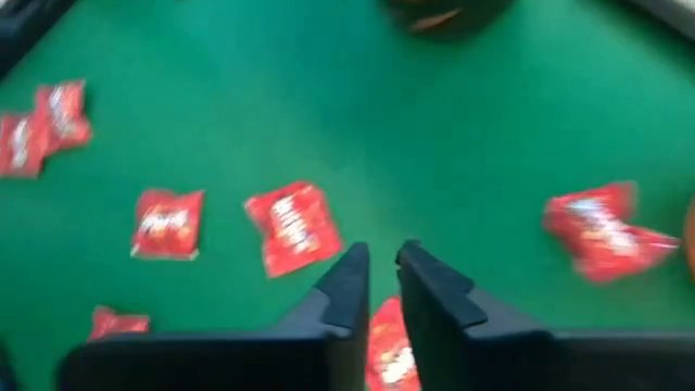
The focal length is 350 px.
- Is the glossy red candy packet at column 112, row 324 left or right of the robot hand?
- Aligning the TCP with the glossy red candy packet at column 112, row 324 requires a shift to the left.
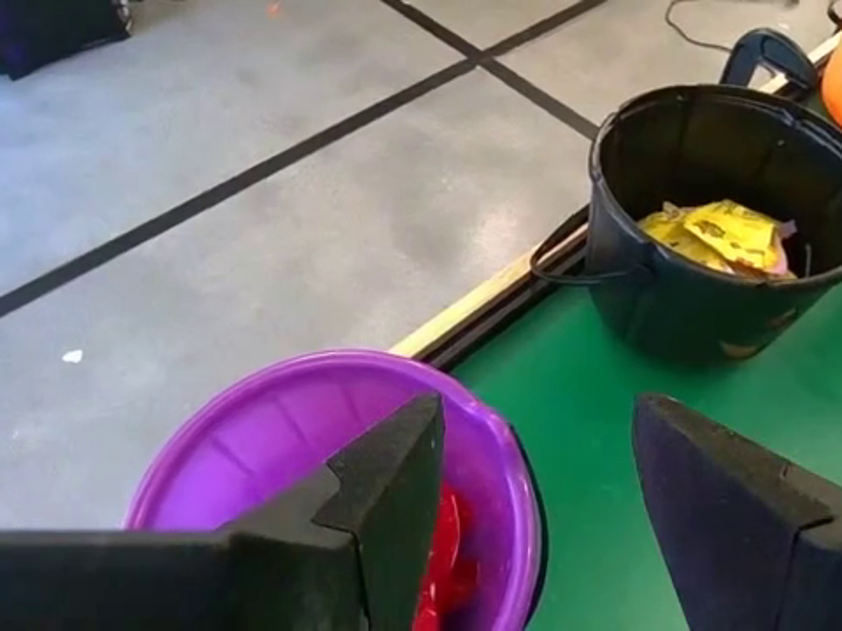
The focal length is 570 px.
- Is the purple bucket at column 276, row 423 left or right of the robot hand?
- Aligning the TCP with the purple bucket at column 276, row 423 requires a shift to the left.
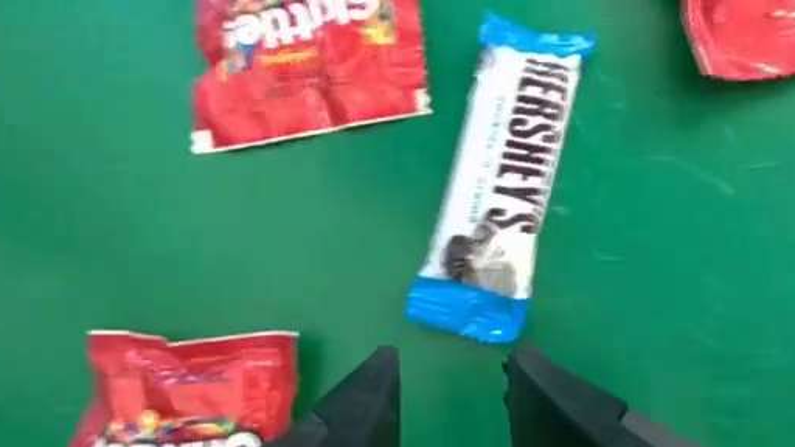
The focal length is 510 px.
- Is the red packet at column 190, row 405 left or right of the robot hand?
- Aligning the TCP with the red packet at column 190, row 405 requires a shift to the left.
